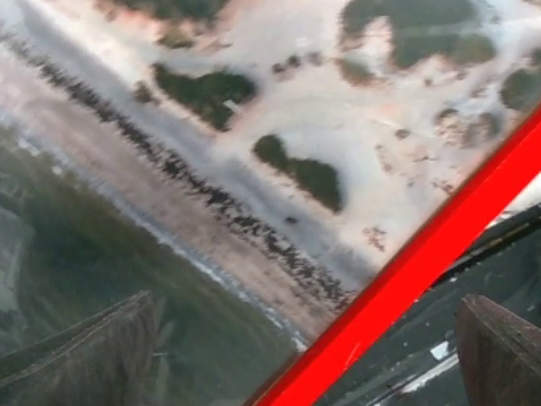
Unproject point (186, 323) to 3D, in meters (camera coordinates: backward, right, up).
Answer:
(-0.220, -0.035, -0.051)

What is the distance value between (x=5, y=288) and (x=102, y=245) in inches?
1.49

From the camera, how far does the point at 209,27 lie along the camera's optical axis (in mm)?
165

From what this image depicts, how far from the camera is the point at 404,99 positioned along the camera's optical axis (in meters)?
0.191

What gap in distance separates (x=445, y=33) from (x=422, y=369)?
0.257 meters

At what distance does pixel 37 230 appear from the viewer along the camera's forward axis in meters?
0.183

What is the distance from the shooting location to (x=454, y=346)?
36.9 cm

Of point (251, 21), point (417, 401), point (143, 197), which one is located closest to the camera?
point (251, 21)

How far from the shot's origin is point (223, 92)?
0.575ft

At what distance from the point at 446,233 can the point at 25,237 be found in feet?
0.535

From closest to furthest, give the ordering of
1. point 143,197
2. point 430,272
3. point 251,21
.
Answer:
point 251,21 < point 143,197 < point 430,272

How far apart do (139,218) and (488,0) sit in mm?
145

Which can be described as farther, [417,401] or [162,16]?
[417,401]

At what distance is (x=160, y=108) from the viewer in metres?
0.173

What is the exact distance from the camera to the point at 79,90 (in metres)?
0.164

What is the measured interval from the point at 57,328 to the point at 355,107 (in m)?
0.143

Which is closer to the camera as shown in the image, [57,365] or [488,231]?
[57,365]

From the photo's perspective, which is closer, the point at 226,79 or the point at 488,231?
the point at 226,79

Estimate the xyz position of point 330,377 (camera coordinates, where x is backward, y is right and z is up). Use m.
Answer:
(-0.248, 0.030, -0.086)

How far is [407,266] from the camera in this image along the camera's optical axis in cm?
22.4

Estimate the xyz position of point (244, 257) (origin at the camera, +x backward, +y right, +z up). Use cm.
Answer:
(-20.9, -1.0, -2.2)

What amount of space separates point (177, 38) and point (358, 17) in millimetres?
59

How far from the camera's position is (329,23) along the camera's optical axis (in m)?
0.171
